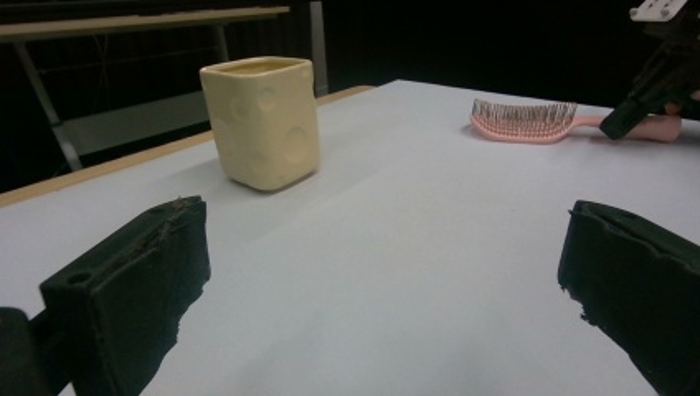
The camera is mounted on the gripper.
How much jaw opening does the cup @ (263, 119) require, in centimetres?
Around 9.9 cm across.
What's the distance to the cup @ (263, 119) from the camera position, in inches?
Roughly 11.8 in from the viewpoint.
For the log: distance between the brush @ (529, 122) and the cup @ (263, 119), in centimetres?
Roughly 31.7 cm.
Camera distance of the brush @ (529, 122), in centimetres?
42.9 cm from the camera.
